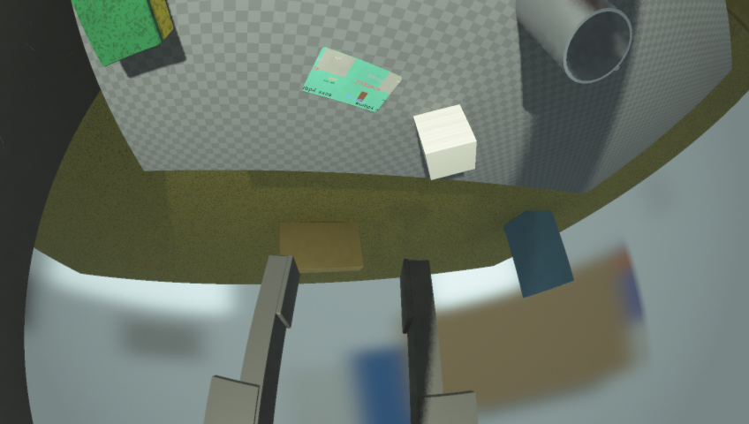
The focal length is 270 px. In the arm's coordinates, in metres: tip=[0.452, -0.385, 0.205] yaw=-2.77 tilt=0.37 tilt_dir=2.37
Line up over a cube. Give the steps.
Cube: pixel (446, 141)
Spot straight below the gripper: (330, 43)
Gap right in the picture ≈ 0.111 m
Gap up in the picture ≈ -0.096 m
Picture right, in the arm's axes = (cos(yaw), sin(yaw)) = (cos(-2.77), sin(-2.77)) = (-0.932, -0.363)
Picture up, in the arm's axes = (-sin(yaw), cos(yaw)) = (0.363, -0.932)
Move = gap right × picture right + gap up × picture up = 0.111 × (-0.932, -0.363) + (-0.096) × (0.363, -0.932) = (-0.138, 0.049) m
Goal = tip + move = (0.452, -0.385) + (-0.138, 0.049) = (0.314, -0.336) m
Length of the move = √((-0.138)² + 0.049²) = 0.146 m
Lined up to begin with (within 0.02 m)? 0.146 ≥ 0.02, so no
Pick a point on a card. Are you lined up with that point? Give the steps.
Card: pixel (350, 80)
Spot straight below the gripper: (330, 43)
Gap right in the picture ≈ 0.015 m
Gap up in the picture ≈ -0.046 m
Picture right, in the arm's axes = (cos(yaw), sin(yaw)) = (cos(-2.77), sin(-2.77)) = (-0.932, -0.363)
Picture up, in the arm's axes = (-sin(yaw), cos(yaw)) = (0.363, -0.932)
Move = gap right × picture right + gap up × picture up = 0.015 × (-0.932, -0.363) + (-0.046) × (0.363, -0.932) = (-0.031, 0.037) m
Goal = tip + move = (0.452, -0.385) + (-0.031, 0.037) = (0.421, -0.348) m
Length of the move = √((-0.031)² + 0.037²) = 0.048 m
Lined up (within 0.02 m)? 0.048 ≥ 0.02, so no
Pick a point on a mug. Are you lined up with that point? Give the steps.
Mug: pixel (589, 41)
Spot straight below the gripper: (330, 43)
Gap right in the picture ≈ 0.236 m
Gap up in the picture ≈ 0.046 m
Picture right, in the arm's axes = (cos(yaw), sin(yaw)) = (cos(-2.77), sin(-2.77)) = (-0.932, -0.363)
Picture up, in the arm's axes = (-sin(yaw), cos(yaw)) = (0.363, -0.932)
Move = gap right × picture right + gap up × picture up = 0.236 × (-0.932, -0.363) + 0.046 × (0.363, -0.932) = (-0.203, -0.129) m
Goal = tip + move = (0.452, -0.385) + (-0.203, -0.129) = (0.249, -0.514) m
Length of the move = √((-0.203)² + (-0.129)²) = 0.241 m
Lined up (within 0.02 m)? 0.241 ≥ 0.02, so no
